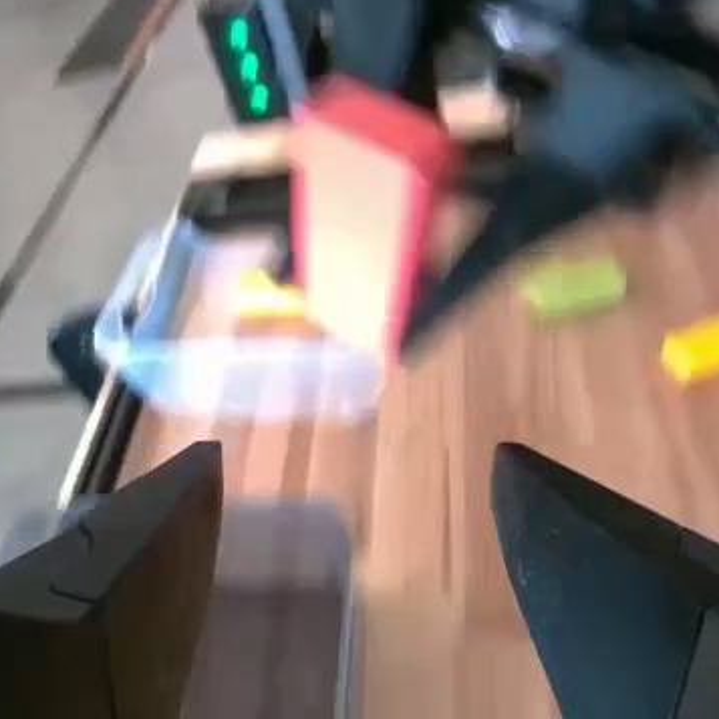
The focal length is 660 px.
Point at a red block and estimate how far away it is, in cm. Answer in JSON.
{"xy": [373, 154], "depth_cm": 12.7}
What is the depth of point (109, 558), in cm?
6.6
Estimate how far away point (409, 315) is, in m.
0.152
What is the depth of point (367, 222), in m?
0.138
